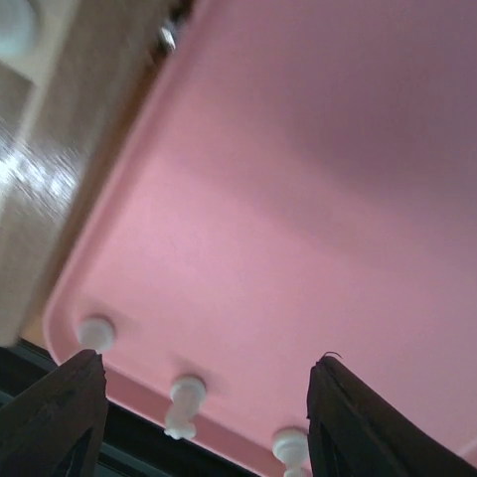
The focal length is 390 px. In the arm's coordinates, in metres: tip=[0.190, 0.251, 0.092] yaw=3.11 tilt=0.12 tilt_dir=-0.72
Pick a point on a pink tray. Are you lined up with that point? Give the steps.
Pink tray: at (312, 198)
Spot straight below the gripper: (228, 252)
Error right in the image ≈ 0.032 m
Error up in the image ≈ 0.024 m
Image right, in the arm's axes = (cos(yaw), sin(yaw)) = (cos(3.11), sin(3.11)) = (-1.000, 0.032)
Image up, in the arm's axes = (-sin(yaw), cos(yaw)) = (-0.032, -1.000)
Move = error right * image right + error up * image up = 0.032 * (-1.000, 0.032) + 0.024 * (-0.032, -1.000) = (-0.033, -0.023) m
Target = tip + move = (0.190, 0.251) + (-0.033, -0.023) = (0.157, 0.228) m
Length of the move = sqrt((-0.033)^2 + (-0.023)^2) = 0.040 m
Lined up (within 0.02 m)? 0.040 >= 0.02, so no
